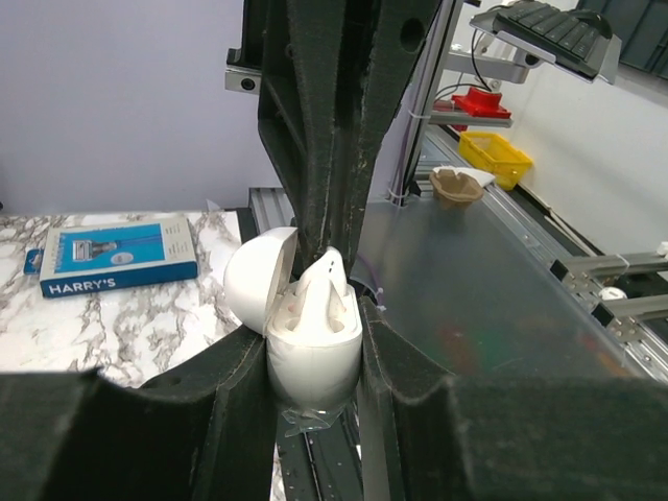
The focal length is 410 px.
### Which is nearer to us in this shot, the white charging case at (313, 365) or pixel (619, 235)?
the white charging case at (313, 365)

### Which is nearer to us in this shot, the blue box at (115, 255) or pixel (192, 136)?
the blue box at (115, 255)

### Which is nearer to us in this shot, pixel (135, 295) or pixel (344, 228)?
pixel (344, 228)

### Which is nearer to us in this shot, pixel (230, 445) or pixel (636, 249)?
pixel (230, 445)

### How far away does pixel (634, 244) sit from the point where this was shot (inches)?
85.0 inches

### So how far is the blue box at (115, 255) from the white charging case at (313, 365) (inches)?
22.0 inches

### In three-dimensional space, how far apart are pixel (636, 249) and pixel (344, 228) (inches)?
101.0 inches

